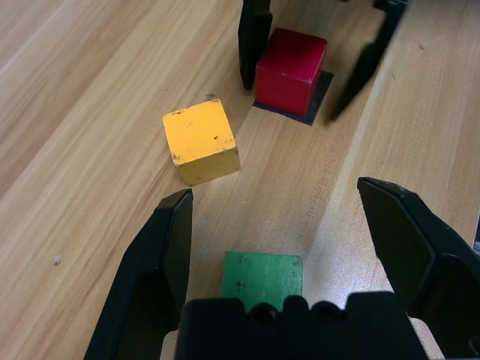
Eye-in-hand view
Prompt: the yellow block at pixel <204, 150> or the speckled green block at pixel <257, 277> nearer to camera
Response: speckled green block

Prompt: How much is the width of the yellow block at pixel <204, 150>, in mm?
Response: 39

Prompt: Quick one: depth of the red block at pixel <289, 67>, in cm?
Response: 20.2

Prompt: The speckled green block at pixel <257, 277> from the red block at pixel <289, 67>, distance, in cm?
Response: 14.0

